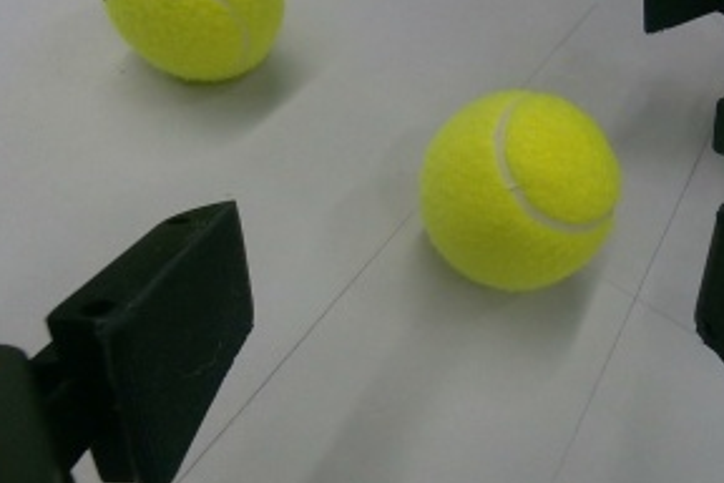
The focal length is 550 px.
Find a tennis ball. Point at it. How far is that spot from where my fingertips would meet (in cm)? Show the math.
Where the fingertips would meet: at (463, 255), depth ≈ 10.8 cm
Tennis ball: at (519, 167), depth ≈ 15.8 cm
Forward = object depth - fingertip depth = 15.8 - 10.8 = 5.0 cm
Right of the fingertips ≈ 1.8 cm
Down from the fingertips ≈ -2.8 cm
Total distance = √(forward² + right² + down²) = √(5.0² + 1.8² + (-2.8)²) = 6.0 cm
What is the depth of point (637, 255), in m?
0.232
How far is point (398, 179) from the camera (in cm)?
22.7
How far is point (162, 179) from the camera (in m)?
0.202
